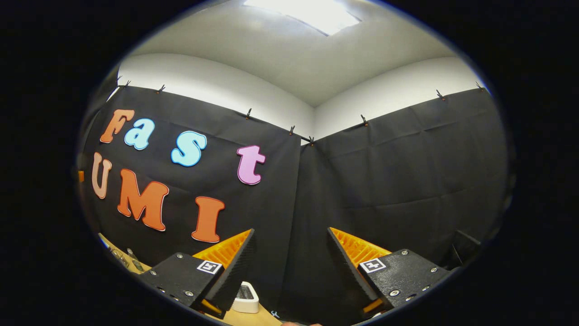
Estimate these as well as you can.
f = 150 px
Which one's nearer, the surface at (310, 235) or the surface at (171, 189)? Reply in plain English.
Between the surface at (310, 235) and the surface at (171, 189), the one that comes first in depth is the surface at (171, 189).
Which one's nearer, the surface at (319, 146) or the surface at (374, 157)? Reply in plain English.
Between the surface at (319, 146) and the surface at (374, 157), the one that comes first in depth is the surface at (374, 157).
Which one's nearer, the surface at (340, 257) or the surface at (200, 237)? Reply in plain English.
Between the surface at (340, 257) and the surface at (200, 237), the one that comes first in depth is the surface at (340, 257).
